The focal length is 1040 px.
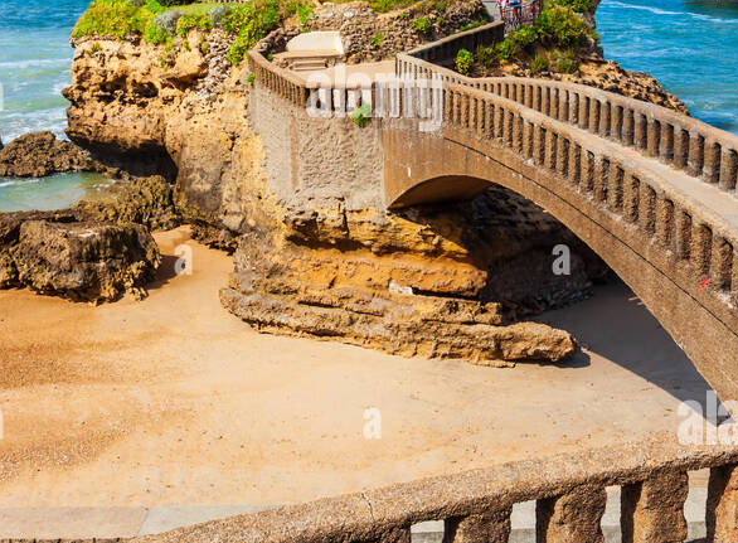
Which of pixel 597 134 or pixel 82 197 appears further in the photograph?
pixel 82 197

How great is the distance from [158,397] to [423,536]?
9188mm

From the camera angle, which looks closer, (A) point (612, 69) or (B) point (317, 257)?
(B) point (317, 257)

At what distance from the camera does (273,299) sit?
2390cm

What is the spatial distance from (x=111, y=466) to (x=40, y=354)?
17.8 feet

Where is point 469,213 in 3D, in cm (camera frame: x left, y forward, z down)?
(-227, 2353, -133)

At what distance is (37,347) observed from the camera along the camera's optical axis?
908 inches

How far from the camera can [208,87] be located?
98.4ft

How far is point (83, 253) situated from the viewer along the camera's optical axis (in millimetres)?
25454

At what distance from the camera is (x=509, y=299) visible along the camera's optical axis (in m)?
24.1

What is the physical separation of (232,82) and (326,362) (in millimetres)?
9950

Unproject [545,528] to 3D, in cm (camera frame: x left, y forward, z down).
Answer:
(-89, 537, 127)

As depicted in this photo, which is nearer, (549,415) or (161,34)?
(549,415)

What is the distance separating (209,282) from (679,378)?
11.7 metres

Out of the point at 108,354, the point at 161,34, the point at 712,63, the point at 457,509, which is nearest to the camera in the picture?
the point at 457,509

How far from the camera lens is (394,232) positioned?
2343 cm

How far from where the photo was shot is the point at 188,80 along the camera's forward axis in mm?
30749

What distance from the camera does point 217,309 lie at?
24830 mm

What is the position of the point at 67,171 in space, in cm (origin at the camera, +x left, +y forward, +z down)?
(1093, 3751, -363)

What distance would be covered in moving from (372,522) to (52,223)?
23.7 meters

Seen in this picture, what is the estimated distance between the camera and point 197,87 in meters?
30.5

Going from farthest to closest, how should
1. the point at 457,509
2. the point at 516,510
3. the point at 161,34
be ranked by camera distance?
1. the point at 161,34
2. the point at 516,510
3. the point at 457,509

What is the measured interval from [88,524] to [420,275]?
1219 centimetres
